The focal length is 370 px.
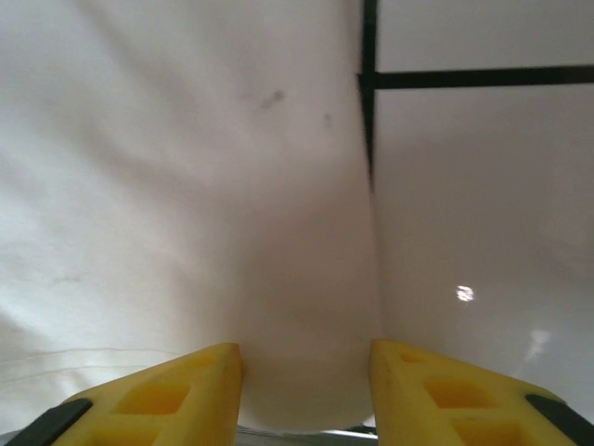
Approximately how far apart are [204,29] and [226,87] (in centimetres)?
1.5

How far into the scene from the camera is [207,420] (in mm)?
65

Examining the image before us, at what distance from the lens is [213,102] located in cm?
9.4

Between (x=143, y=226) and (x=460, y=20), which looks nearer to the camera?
(x=460, y=20)

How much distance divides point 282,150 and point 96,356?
0.296 ft

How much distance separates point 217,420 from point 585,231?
94 millimetres

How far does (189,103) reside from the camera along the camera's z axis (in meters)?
0.095

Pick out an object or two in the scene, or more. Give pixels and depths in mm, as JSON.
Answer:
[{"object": "white t-shirt", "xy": [187, 186], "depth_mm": 100}]

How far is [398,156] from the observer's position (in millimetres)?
90

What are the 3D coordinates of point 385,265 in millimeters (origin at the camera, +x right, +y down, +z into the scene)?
(24, 10, 99)

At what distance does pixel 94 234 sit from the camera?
10.9cm

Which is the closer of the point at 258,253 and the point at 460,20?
the point at 460,20

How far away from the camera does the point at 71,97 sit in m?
0.100

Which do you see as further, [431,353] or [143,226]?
[143,226]

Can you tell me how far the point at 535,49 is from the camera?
3.14 inches

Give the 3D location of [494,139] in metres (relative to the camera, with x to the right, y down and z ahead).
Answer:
(0.047, -0.020, 0.086)

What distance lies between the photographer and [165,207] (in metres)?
0.103

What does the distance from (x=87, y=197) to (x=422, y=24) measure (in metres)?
0.100
